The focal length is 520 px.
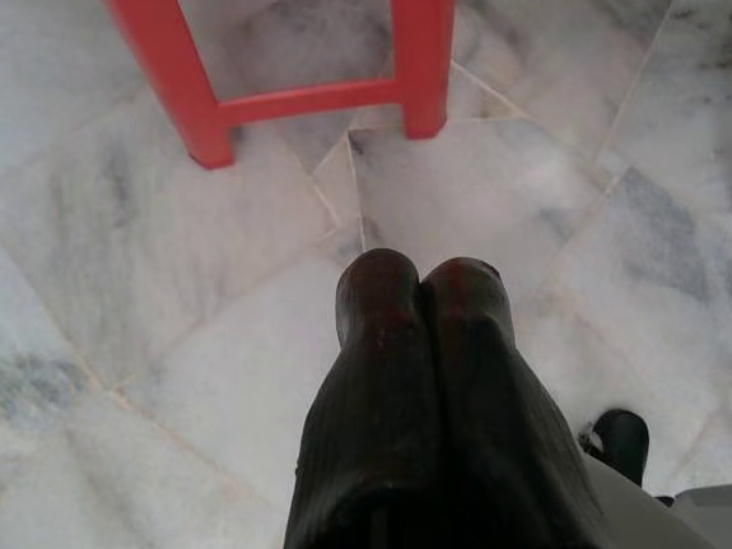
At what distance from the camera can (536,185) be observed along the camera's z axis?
679mm

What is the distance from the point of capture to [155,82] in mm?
500

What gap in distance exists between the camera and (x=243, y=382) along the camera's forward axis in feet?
2.147

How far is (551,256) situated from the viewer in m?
0.666

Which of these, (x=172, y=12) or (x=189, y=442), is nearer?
(x=172, y=12)

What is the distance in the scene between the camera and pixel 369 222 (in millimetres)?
676

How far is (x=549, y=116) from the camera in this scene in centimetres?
69.2

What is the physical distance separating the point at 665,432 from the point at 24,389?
0.805 metres

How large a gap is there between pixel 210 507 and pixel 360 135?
1.664 ft

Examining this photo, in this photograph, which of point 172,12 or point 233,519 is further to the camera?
point 233,519

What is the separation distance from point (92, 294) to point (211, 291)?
0.155 metres

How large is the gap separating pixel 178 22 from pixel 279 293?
33.5cm

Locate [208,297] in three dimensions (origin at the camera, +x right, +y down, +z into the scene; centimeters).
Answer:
(-20.2, 3.0, 66.9)

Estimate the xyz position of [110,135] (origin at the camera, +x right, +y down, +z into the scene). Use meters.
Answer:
(-0.344, -0.187, 0.701)

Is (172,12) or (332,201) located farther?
(332,201)

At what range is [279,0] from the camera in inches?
28.37

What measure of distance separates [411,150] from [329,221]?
0.145 meters

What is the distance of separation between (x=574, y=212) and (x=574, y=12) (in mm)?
292

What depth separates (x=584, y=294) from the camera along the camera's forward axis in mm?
658

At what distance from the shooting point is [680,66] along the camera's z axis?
0.699m

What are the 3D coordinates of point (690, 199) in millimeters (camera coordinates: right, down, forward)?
(433, -100, 672)
